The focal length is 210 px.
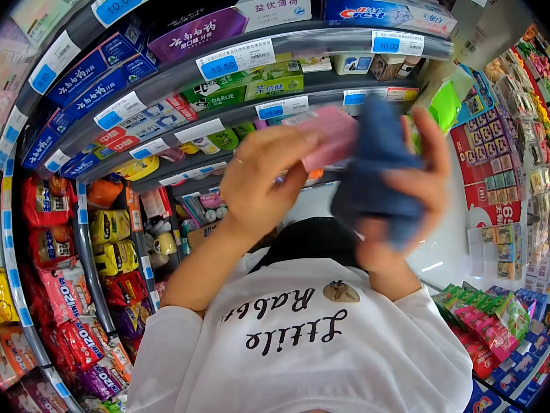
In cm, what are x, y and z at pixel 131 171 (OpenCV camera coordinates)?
(-47.3, -11.6, 57.4)

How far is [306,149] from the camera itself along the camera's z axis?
0.146 metres

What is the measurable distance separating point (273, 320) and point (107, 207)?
0.892 metres

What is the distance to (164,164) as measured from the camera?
25.18 inches

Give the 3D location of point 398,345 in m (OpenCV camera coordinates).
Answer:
(0.137, 0.151, 0.165)

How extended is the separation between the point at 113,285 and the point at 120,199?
0.367m

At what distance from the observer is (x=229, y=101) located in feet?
1.099

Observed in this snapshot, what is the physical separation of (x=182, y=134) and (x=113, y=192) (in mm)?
613

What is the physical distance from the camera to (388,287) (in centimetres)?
25.7

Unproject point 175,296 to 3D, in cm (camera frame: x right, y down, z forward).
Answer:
(-14.6, 13.3, 26.8)

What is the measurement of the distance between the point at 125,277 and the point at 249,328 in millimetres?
687

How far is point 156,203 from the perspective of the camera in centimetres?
99.6

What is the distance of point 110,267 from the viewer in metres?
0.577

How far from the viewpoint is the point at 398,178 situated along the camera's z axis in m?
0.104

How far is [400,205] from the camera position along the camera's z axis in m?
0.110

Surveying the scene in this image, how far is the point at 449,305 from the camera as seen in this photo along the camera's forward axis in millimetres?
602
